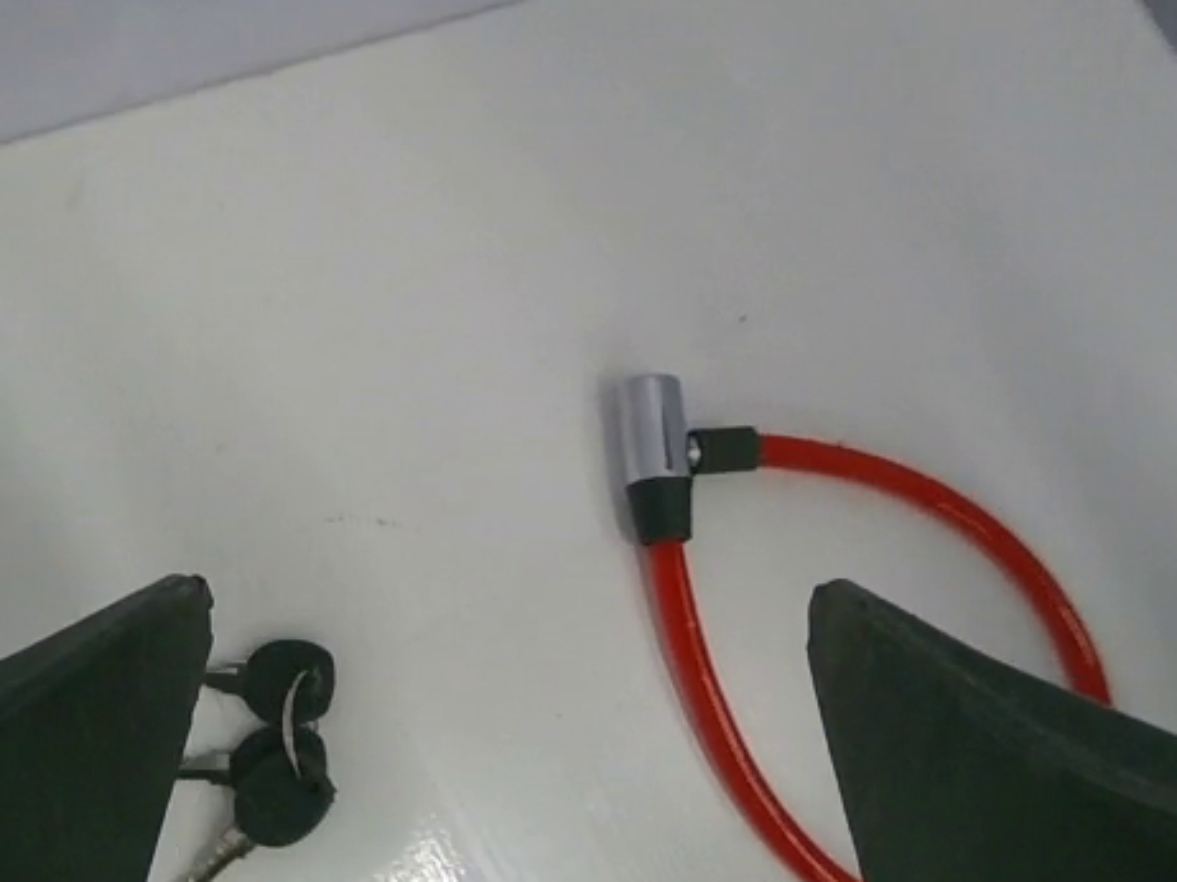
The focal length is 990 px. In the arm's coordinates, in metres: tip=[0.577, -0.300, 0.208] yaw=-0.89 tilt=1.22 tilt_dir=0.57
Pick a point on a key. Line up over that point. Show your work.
Key: at (281, 666)
Spot straight below the gripper: (346, 707)
Gap right in the picture ~ -0.022 m
Gap up in the picture ~ 0.011 m
Picture right, in the arm's axes = (cos(yaw), sin(yaw)) = (cos(-0.89), sin(-0.89)) = (0.629, -0.777)
Picture up, in the arm's axes = (-sin(yaw), cos(yaw)) = (0.777, 0.629)
Move = gap right * picture right + gap up * picture up = -0.022 * (0.629, -0.777) + 0.011 * (0.777, 0.629) = (-0.005, 0.024) m
Goal = tip + move = (0.577, -0.300) + (-0.005, 0.024) = (0.572, -0.276) m
Length of the move = sqrt((-0.005)**2 + 0.024**2) = 0.025 m
Lined up already (within 0.02 m)? 0.025 >= 0.02, so no
